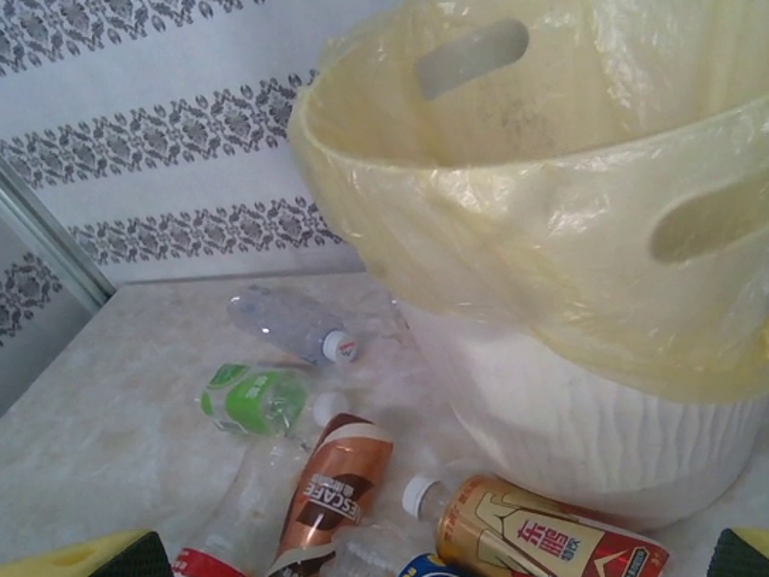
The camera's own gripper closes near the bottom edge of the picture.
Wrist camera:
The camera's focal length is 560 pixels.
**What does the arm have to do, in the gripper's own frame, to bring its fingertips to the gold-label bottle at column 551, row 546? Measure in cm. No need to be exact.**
Right by 7cm; down by 18cm; forward by 17cm.

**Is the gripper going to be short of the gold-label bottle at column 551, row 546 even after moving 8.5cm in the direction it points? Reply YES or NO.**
YES.

